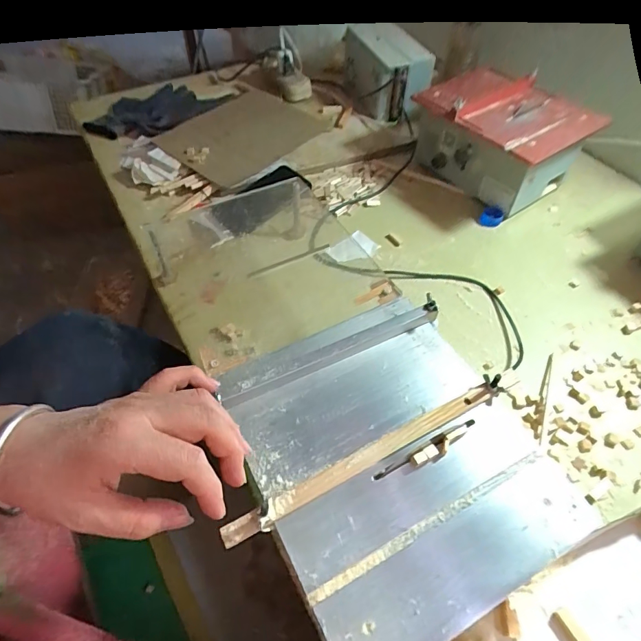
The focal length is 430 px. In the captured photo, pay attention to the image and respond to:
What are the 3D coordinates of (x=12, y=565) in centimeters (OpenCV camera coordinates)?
(-26.0, 20.7, 36.5)

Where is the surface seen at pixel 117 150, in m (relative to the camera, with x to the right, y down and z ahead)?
(-0.341, -0.285, 0.724)

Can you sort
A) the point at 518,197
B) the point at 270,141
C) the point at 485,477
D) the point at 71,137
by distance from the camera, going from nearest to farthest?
the point at 485,477 < the point at 518,197 < the point at 270,141 < the point at 71,137

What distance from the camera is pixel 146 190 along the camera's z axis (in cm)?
65.7

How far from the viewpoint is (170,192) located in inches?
25.78

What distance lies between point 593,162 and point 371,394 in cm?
67.5

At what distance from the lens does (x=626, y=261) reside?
615 millimetres

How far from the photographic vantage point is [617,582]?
0.386m

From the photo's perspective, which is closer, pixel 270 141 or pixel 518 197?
pixel 518 197

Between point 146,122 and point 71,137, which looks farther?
point 71,137

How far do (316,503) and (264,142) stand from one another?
0.584 meters

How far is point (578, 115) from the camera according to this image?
0.640 meters

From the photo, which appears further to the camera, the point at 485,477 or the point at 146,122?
the point at 146,122

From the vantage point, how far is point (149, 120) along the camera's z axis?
654 mm

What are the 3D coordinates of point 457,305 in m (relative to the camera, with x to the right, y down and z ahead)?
(0.180, -0.020, 0.571)

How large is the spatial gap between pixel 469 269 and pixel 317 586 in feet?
1.456

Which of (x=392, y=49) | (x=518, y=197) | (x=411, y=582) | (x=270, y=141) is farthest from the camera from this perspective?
(x=392, y=49)

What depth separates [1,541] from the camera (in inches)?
14.17

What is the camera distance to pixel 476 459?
14.30 inches

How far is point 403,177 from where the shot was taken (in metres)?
0.715

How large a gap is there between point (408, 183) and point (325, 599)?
23.66 inches

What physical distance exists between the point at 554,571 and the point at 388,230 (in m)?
0.463

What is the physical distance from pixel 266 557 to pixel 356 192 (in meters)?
0.562
